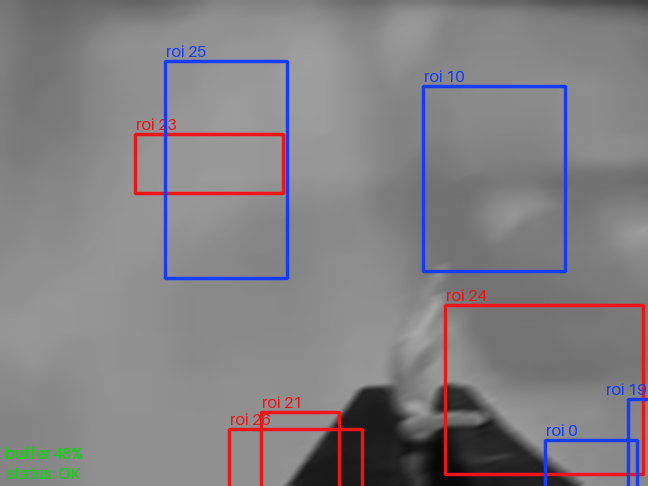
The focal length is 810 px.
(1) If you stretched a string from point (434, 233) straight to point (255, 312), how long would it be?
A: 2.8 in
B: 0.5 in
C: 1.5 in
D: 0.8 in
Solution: A
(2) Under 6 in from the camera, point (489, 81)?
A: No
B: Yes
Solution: A
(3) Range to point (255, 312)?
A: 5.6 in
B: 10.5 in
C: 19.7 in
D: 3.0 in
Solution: B
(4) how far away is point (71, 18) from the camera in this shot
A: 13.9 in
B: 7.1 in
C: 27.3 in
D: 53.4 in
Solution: A
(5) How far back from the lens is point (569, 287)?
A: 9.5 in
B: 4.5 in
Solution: A
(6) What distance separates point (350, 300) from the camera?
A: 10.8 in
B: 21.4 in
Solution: A
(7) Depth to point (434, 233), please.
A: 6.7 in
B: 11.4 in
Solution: B
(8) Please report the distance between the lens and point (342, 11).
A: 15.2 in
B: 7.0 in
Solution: A
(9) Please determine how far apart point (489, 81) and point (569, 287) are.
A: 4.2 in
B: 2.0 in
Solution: A
